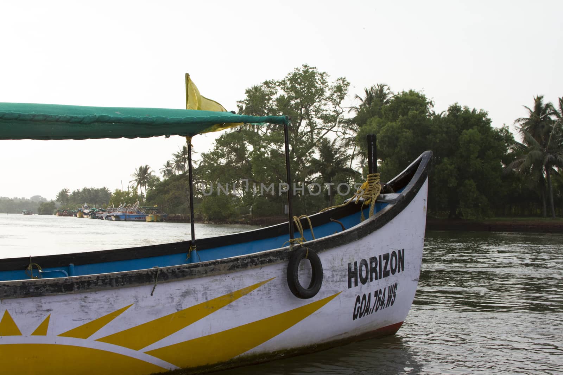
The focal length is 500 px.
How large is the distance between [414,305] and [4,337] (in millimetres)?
5904

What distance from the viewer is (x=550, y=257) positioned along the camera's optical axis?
1478cm

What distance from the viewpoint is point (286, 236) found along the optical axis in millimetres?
5910

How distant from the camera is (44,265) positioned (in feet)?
15.6

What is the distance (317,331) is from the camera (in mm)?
4688

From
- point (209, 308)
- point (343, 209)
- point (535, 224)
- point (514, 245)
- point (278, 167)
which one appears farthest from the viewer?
point (278, 167)

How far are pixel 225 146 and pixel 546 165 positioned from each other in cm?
2673

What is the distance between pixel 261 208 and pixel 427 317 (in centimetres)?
4017

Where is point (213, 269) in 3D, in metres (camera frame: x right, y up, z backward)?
(-0.53, -0.64, -3.92)

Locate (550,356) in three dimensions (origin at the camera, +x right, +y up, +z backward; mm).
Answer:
(2683, -1691, -5023)

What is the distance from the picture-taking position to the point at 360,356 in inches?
195

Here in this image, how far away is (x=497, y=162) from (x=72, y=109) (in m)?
34.1

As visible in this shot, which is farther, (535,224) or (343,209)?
(535,224)

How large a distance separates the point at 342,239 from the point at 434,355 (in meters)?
1.64

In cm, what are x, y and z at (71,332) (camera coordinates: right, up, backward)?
(-145, -100, -347)

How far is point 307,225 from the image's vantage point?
5.73 meters

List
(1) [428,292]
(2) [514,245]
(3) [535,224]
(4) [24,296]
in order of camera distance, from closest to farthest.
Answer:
(4) [24,296] < (1) [428,292] < (2) [514,245] < (3) [535,224]

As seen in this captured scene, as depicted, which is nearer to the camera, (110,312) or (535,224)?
(110,312)

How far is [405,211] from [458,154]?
1197 inches

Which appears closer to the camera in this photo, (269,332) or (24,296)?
(24,296)

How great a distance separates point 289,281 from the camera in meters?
4.29

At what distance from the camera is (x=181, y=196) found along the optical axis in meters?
70.9

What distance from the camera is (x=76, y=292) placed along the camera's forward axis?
11.3ft
